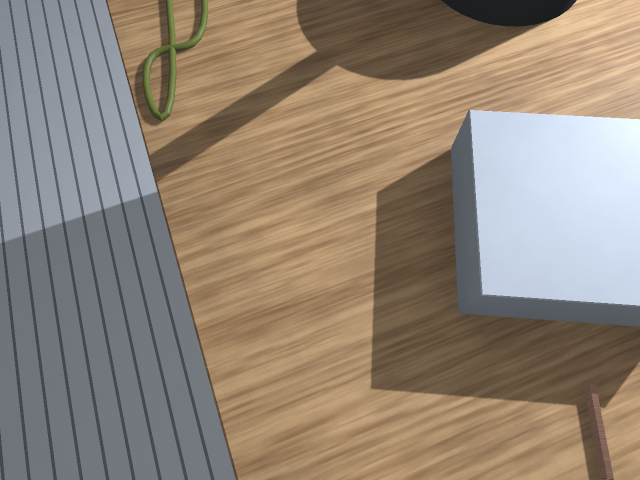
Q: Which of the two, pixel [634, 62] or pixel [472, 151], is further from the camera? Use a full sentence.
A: Between pixel [634, 62] and pixel [472, 151], the one lying at greater depth is pixel [634, 62].
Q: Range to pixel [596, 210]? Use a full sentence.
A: The z-distance from the camera to pixel [596, 210] is 28.9 centimetres.
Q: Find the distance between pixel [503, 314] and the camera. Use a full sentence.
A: Measured from the camera, pixel [503, 314] is 30.7 centimetres away.
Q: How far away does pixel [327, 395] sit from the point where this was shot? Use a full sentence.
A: The range from the camera to pixel [327, 395] is 29.5 centimetres.
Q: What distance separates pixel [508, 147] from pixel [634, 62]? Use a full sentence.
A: The estimated distance from pixel [634, 62] to pixel [508, 147] is 21.1 centimetres.
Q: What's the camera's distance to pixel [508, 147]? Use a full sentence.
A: From the lens, pixel [508, 147] is about 30.9 centimetres away.
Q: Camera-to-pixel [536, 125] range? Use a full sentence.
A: In this image, the depth of pixel [536, 125] is roughly 31.6 centimetres.
